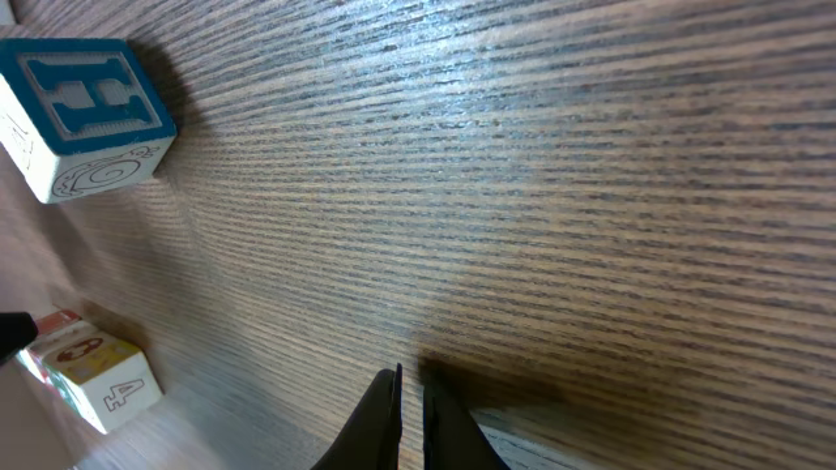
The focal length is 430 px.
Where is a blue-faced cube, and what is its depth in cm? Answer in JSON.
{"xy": [88, 131], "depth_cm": 10.1}
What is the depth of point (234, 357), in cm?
15.1
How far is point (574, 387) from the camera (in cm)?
7.6
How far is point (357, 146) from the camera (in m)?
0.083
